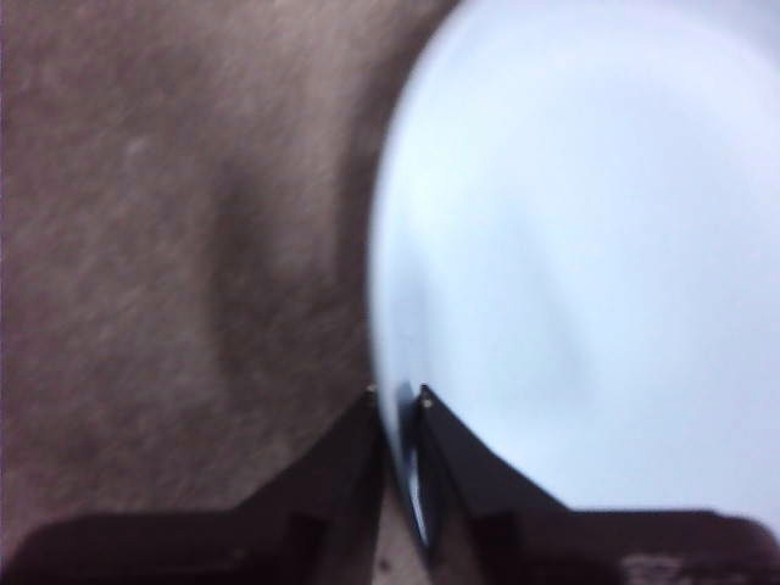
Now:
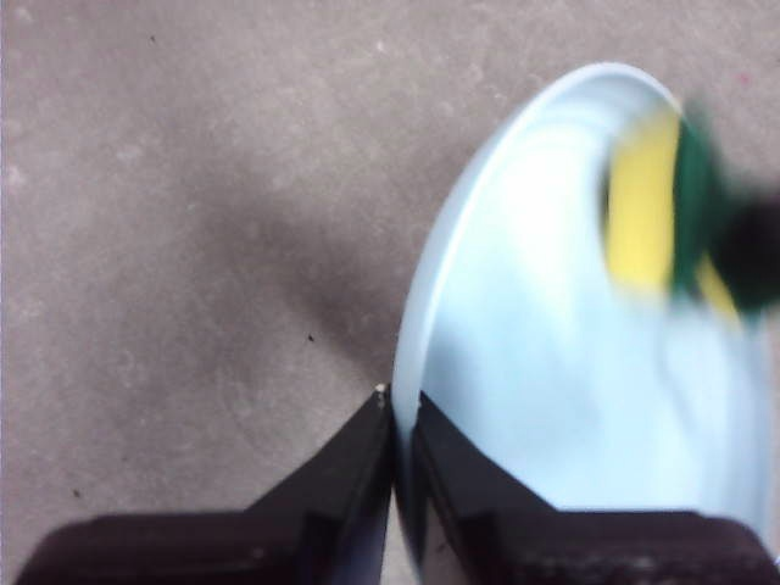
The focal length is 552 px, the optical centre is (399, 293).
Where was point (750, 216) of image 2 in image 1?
out of view
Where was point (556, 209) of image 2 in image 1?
out of view
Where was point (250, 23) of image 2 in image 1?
out of view
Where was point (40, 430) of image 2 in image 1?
out of view
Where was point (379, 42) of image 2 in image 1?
out of view
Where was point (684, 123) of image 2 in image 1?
out of view
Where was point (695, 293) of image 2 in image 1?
out of view
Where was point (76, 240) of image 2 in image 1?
out of view
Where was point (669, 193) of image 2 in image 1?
out of view
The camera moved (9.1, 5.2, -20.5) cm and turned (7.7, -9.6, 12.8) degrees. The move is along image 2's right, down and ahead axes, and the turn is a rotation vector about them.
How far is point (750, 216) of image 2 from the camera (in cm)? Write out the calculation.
Same point in image 1: out of view, so can't triangulate
Depth ≈ 19.2 cm
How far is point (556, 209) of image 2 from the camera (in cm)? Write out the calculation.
Same point in image 1: out of view, so can't triangulate
Depth ≈ 17.2 cm
